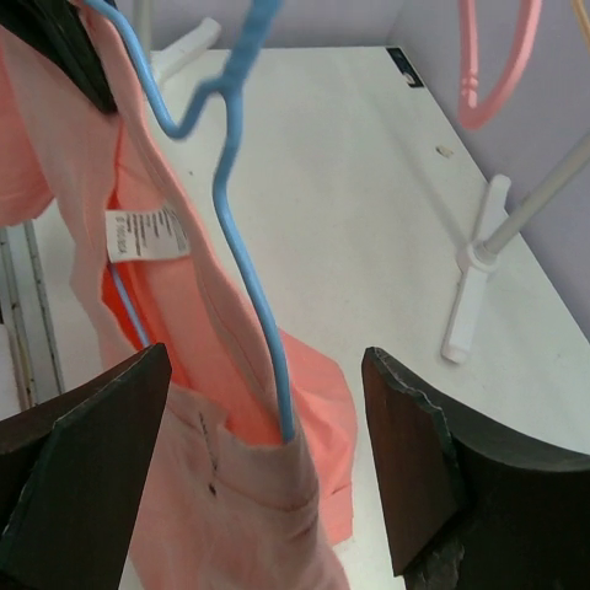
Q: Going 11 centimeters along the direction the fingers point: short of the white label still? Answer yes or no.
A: No
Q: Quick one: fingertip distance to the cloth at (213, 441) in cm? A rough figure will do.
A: 5 centimeters
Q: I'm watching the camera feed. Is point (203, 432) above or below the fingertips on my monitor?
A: Below
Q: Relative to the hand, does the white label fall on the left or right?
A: Left
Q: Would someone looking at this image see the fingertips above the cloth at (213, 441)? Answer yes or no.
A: Yes
